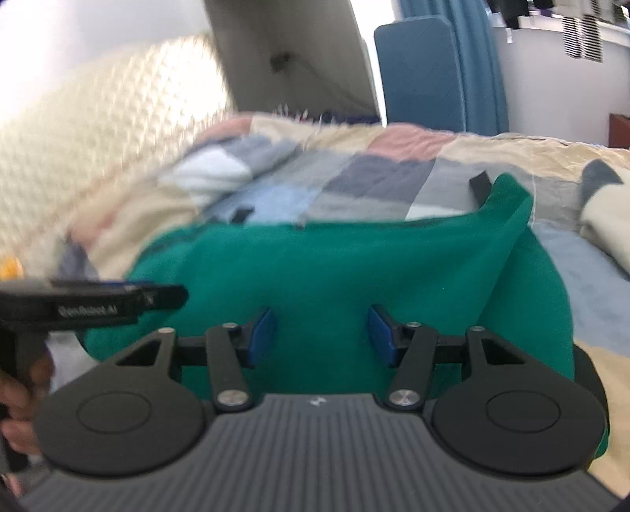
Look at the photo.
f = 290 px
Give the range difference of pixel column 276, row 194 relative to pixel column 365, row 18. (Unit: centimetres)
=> About -58.1cm.
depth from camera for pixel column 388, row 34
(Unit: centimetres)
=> About 102.6cm.
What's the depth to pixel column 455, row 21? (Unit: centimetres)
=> About 138.2cm.
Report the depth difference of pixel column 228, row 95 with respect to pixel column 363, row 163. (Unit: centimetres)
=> About 53.8cm.
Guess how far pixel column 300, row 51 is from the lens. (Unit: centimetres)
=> About 128.3cm.
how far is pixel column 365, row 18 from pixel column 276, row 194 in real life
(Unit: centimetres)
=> About 127.1cm.
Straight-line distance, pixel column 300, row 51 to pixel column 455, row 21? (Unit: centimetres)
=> About 118.5cm.
